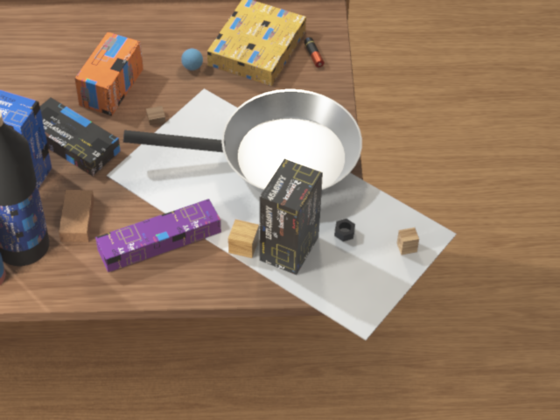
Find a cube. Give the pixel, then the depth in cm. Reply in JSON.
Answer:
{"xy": [243, 238], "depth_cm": 199.8}

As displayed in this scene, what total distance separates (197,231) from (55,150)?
0.318 meters

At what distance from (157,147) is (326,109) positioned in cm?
30.6

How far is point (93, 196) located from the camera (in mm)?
2088

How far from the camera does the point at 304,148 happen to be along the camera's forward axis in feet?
7.117

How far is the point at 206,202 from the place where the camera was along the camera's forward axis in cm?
204.8

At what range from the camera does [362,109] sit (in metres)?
3.354

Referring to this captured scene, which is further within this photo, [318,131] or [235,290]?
[318,131]

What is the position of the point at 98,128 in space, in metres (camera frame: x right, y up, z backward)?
(-0.315, 0.142, -2.154)

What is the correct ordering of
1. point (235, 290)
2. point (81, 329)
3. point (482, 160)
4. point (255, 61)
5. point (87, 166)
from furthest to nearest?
point (482, 160)
point (81, 329)
point (255, 61)
point (87, 166)
point (235, 290)

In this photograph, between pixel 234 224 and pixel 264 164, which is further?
pixel 264 164

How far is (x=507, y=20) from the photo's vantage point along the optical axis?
11.754 ft

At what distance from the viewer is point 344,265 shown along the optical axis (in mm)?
2018

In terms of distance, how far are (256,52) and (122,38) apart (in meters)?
0.244

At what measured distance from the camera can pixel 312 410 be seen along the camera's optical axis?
9.110 feet

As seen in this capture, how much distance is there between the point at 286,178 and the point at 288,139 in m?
0.279

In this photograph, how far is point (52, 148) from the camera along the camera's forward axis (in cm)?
215.8

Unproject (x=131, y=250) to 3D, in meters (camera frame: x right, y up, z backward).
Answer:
(-0.237, -0.065, -1.986)
